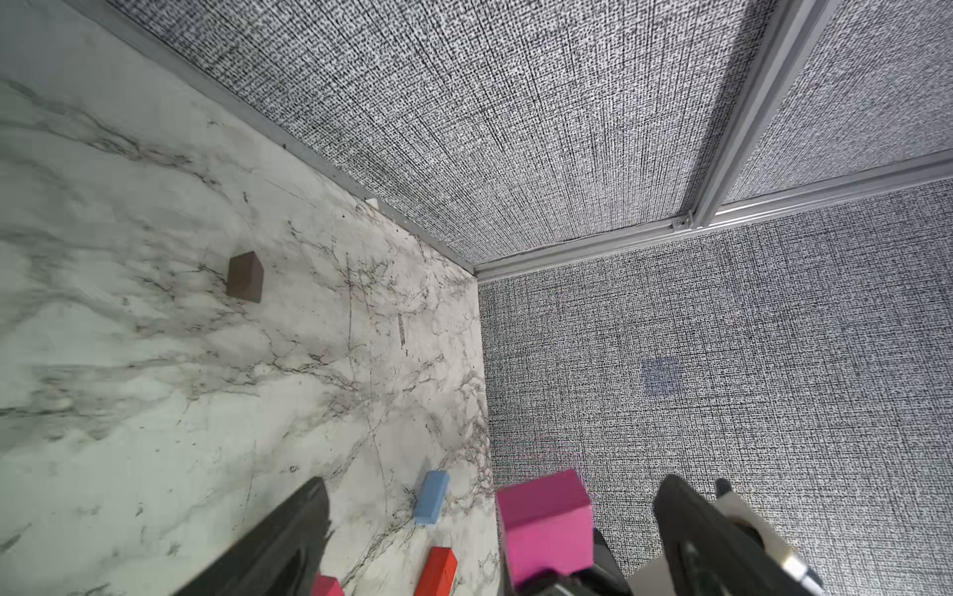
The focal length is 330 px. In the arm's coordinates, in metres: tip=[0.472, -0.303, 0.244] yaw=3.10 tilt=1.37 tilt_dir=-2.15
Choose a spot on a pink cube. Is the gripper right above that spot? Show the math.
Pink cube: pixel (547, 505)
Going straight down, the gripper lands at: (55, 511)
Offset right in the picture: about 0.023 m
Offset up in the picture: about -0.001 m
Picture right, in the arm's axes = (cos(yaw), sin(yaw)) = (cos(3.10), sin(3.10)) = (-0.999, 0.042)
Picture up, in the arm's axes = (-sin(yaw), cos(yaw)) = (-0.042, -0.999)
Move = offset right * picture right + offset up * picture up = 0.023 * (-0.999, 0.042) + (-0.001) * (-0.042, -0.999) = (-0.023, 0.002) m
Target = tip + move = (0.472, -0.303) + (-0.023, 0.002) = (0.449, -0.301) m
Length of the move = sqrt((-0.023)^2 + 0.002^2) = 0.023 m
Lined up (within 0.02 m)? 0.023 >= 0.02, so no
